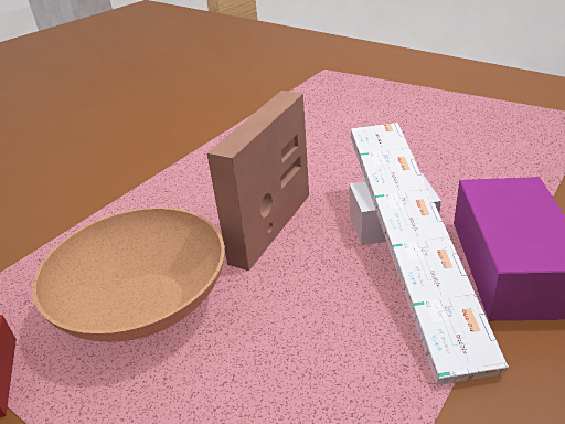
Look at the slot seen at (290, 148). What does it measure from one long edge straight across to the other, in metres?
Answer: 0.013 metres
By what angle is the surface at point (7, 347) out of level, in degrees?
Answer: 90°
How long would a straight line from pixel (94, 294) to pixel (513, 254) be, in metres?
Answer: 0.311 metres
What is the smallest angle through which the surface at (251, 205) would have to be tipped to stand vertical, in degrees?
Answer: 0°
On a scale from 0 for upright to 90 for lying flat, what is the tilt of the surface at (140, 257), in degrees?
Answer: 54°
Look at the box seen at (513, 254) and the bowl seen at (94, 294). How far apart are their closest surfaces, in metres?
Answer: 0.186 metres
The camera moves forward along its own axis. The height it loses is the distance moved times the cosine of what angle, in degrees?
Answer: 55°
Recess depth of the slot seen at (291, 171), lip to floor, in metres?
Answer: 0.006 metres
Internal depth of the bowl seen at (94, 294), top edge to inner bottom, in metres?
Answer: 0.040 metres
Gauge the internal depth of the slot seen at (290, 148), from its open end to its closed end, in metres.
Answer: 0.004 metres
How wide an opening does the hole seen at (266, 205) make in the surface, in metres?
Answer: 0.021 metres
